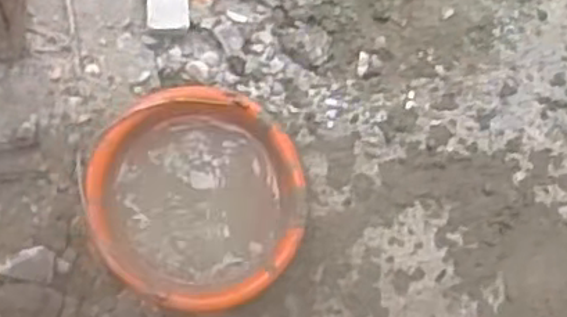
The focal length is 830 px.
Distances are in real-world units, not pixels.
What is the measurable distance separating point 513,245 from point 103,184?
0.60 m

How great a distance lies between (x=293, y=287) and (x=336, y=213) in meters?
0.12

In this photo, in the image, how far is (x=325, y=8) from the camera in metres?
1.16

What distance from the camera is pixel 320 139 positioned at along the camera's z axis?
115.8 cm

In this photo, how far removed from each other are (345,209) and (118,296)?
333 millimetres

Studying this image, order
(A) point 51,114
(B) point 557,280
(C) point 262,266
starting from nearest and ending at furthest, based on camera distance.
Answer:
(C) point 262,266 < (A) point 51,114 < (B) point 557,280

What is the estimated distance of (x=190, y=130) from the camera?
1.01 metres

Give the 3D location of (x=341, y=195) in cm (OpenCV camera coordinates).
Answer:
(8.1, 5.2, 116.5)

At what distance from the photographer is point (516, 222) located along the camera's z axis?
119.6cm

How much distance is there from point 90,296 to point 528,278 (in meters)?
0.62

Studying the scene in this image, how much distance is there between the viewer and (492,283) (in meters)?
1.19

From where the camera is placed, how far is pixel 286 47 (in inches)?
45.14

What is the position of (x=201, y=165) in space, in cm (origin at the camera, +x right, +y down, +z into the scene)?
(-9.9, 0.8, 100.8)

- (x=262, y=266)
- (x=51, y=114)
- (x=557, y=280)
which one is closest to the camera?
(x=262, y=266)

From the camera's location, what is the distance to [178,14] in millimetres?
1115

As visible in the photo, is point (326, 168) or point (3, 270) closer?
point (3, 270)

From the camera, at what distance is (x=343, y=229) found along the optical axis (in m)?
1.16

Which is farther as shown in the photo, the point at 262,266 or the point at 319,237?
the point at 319,237

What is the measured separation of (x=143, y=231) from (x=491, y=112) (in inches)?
21.11

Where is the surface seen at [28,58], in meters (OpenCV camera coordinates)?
(-0.339, -0.133, 1.104)

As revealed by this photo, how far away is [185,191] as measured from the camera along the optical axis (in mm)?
1003

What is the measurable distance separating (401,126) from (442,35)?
14.5cm

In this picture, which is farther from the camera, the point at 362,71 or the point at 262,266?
the point at 362,71
